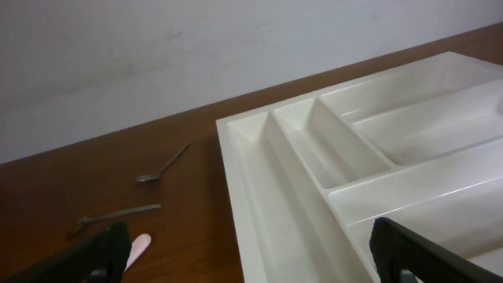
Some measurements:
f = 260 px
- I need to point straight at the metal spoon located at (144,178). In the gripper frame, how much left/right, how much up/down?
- Left 18.0 cm, down 16.7 cm.
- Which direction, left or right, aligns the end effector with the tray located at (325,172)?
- Right.
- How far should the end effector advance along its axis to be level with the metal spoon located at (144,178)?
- 28.2 cm.
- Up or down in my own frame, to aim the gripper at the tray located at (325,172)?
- Down.
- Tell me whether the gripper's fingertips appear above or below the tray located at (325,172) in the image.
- Below.
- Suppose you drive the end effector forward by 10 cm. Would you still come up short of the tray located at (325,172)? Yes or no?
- Yes.
